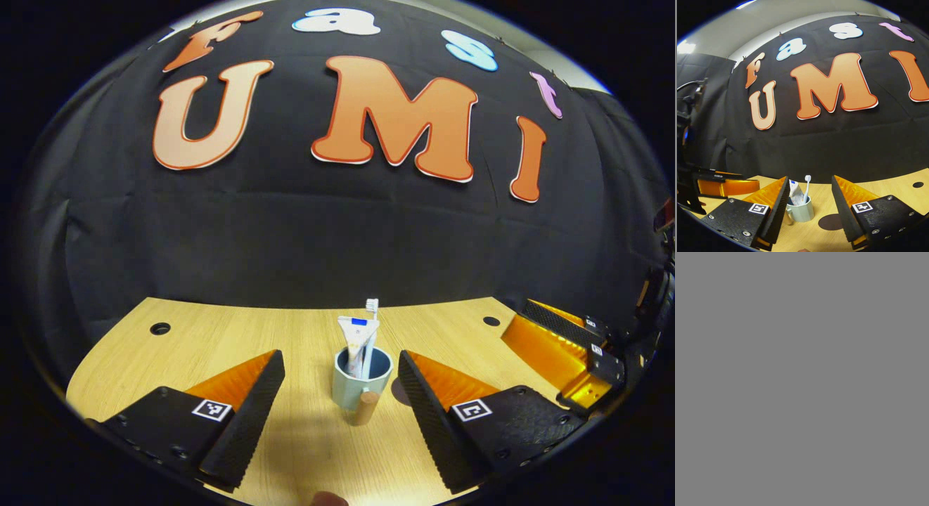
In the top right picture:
- What's the camera's distance to the spot at (901, 103)?
(A) 46.7 centimeters (B) 28.7 centimeters (C) 76.0 centimeters (D) 123.9 centimeters
- (B) 28.7 centimeters
- How much farther from the viewer is the spot at (764, 74) than the spot at (804, 53)?
(A) 15.9 centimeters (B) 31.7 centimeters
- (A) 15.9 centimeters
- distance camera the spot at (766, 136)
(A) 63.7 centimeters (B) 7.2 centimeters (C) 14.9 centimeters (D) 30.8 centimeters
- (A) 63.7 centimeters
- Quick check: how far is the spot at (804, 53) from the spot at (715, 101)?
(A) 78.5 centimeters (B) 171.6 centimeters
- (A) 78.5 centimeters
- If I drew a straight line from the spot at (817, 178) to the spot at (764, 74), how long would it be?
(A) 121.9 centimeters (B) 198.4 centimeters (C) 46.0 centimeters (D) 74.9 centimeters
- (D) 74.9 centimeters
- What is the depth value of the spot at (715, 101)?
(A) 238.1 centimeters (B) 440.4 centimeters (C) 69.6 centimeters (D) 128.8 centimeters
- (C) 69.6 centimeters
